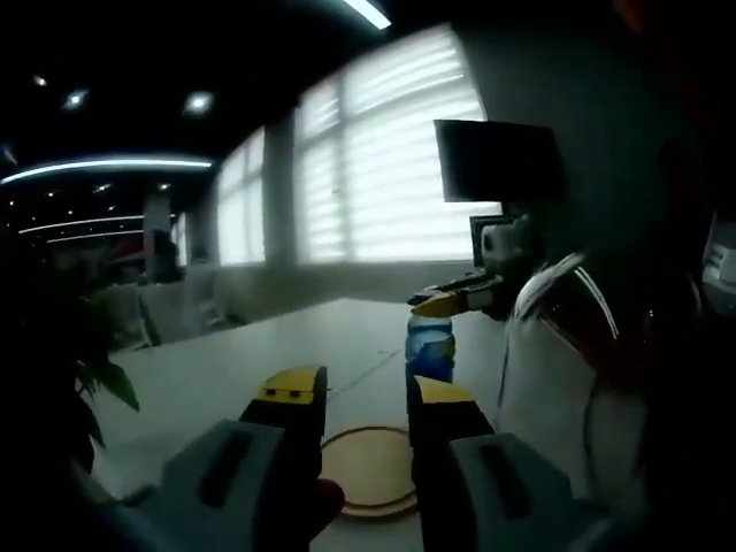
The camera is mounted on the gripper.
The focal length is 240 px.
(1) Range to the round wooden-rimmed cover? Measure in millimetres.
Solution: 231 millimetres.
(2) From where the camera is, is the surface at x=420, y=152 the more distant one compared to the surface at x=320, y=76? Yes or no?
Solution: No.
